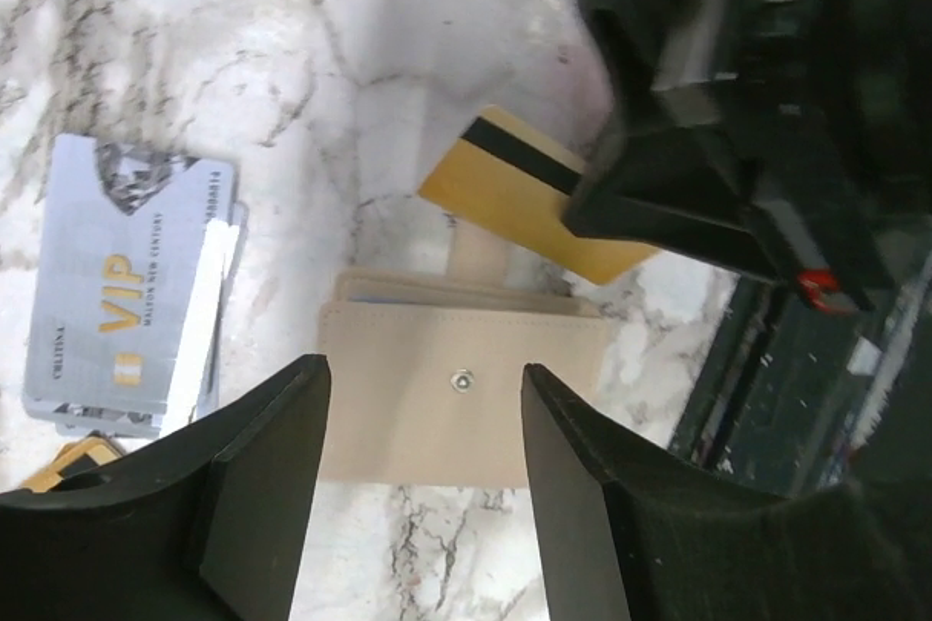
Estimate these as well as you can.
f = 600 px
[request] Direction to move the silver VIP card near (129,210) so it's aligned with the gripper (right/left, image frame)?
1) right
2) left
[reply] 1
[request] Toward the card holder near (426,376) in the image: is the silver VIP card moved up or down?
1) up
2) down
[reply] 2
[request] Is the silver VIP card sitting left or right of the card holder near (426,376) in the photo?
1) right
2) left
[reply] 2
